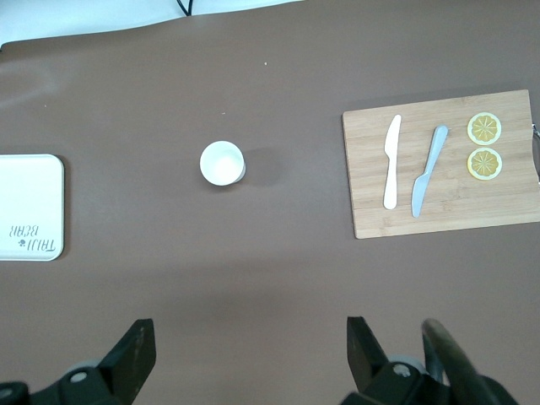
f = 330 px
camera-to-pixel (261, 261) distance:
63.4 cm
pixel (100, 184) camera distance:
66.7 cm
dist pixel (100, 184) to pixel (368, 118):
54.7 cm
